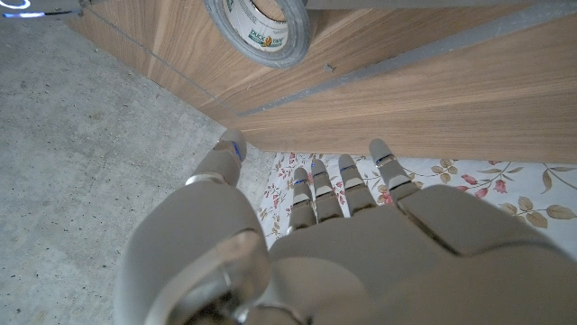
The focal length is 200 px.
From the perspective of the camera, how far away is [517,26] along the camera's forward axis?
17.9 centimetres

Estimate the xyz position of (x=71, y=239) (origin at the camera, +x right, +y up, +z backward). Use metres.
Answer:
(-0.647, -0.202, -0.611)

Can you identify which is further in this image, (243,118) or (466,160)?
(243,118)

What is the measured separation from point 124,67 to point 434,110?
85.5 cm

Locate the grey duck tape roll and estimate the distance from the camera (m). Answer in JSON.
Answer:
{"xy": [257, 32], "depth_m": 0.250}

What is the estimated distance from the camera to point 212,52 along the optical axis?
40.2 cm

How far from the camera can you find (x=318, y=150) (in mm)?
654

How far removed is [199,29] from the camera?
353mm

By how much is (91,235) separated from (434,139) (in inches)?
37.67

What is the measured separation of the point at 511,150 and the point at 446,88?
0.547 ft

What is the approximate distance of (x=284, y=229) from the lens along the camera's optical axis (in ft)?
2.354

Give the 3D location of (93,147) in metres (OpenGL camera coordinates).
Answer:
(-0.593, 0.057, -0.624)

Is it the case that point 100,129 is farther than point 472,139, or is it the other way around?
point 100,129

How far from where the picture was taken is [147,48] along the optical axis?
19.52 inches

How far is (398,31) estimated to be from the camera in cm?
22.3

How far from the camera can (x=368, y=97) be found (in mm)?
339

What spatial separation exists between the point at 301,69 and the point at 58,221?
31.40 inches

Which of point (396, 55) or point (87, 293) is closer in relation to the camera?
point (396, 55)
